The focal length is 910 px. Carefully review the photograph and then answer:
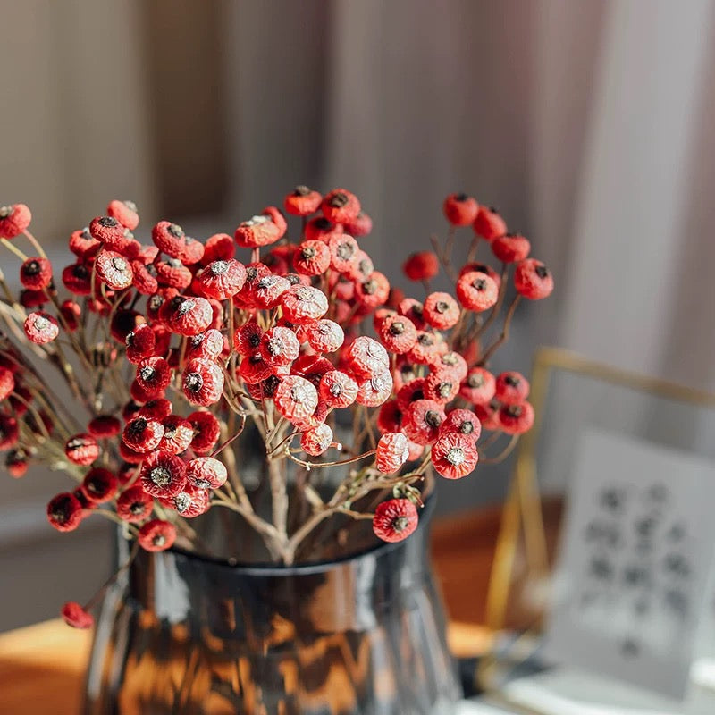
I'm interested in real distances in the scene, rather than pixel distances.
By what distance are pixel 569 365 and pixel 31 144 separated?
75 cm

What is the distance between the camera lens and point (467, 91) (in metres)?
1.01

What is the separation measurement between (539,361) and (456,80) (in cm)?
44

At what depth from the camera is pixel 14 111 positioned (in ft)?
3.56

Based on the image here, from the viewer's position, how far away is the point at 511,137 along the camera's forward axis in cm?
97

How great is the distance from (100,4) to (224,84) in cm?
19

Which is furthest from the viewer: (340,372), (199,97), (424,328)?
(199,97)

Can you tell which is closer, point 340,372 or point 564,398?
point 340,372

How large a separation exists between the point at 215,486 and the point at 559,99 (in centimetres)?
67

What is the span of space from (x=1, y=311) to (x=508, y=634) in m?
0.47

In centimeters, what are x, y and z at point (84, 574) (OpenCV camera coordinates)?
(-37, 29, 124)

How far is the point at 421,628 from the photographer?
1.57 feet

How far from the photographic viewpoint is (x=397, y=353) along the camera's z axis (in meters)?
0.37

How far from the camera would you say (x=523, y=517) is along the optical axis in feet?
2.37

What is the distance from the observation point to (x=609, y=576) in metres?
0.65

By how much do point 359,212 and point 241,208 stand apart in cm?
83

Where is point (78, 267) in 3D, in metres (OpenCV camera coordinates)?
(-0.12, -0.04, 0.41)

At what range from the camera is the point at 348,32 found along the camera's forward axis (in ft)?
3.49

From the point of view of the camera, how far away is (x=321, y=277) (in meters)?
0.42

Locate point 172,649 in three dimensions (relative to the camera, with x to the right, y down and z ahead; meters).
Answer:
(-0.09, 0.14, 0.44)

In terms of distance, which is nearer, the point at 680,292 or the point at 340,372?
the point at 340,372

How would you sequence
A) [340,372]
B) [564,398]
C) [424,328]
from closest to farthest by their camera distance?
[340,372] < [424,328] < [564,398]

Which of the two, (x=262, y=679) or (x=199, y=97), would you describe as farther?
(x=199, y=97)
